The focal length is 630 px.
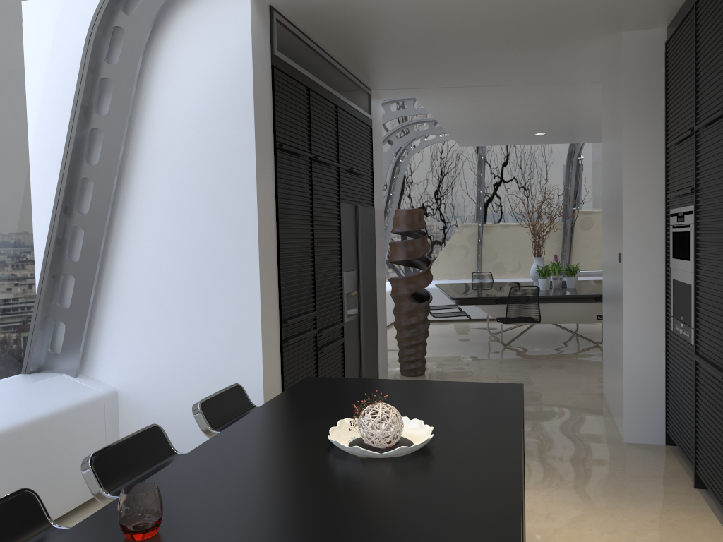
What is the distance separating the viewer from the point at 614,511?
3.39 metres

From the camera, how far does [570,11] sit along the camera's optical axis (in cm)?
393

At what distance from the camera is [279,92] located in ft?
12.5

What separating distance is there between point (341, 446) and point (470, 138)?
7.61 meters

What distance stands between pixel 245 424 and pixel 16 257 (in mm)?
2093

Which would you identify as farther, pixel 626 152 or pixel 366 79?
pixel 366 79

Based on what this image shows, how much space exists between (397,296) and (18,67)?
4346 millimetres

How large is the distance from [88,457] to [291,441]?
628 millimetres

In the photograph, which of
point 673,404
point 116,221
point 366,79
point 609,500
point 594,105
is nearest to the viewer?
point 609,500

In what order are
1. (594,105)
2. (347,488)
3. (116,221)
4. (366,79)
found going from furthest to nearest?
(594,105) → (366,79) → (116,221) → (347,488)

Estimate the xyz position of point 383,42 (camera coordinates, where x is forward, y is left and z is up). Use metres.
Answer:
(4.46, -0.15, 1.63)

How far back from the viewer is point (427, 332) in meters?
6.86

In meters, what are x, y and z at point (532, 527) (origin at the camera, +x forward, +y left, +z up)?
(3.23, -0.88, -1.32)

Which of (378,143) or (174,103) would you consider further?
(378,143)

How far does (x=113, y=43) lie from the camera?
3.71m

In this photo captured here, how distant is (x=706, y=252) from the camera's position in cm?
341

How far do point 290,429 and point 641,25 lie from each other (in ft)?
12.1

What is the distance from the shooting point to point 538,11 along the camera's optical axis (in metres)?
3.91

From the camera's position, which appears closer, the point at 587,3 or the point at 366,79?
the point at 587,3

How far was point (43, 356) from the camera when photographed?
3.86m

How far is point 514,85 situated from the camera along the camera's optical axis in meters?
5.83

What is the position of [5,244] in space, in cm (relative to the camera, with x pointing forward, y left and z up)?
(342, 195, 14)

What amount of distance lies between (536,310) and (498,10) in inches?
195
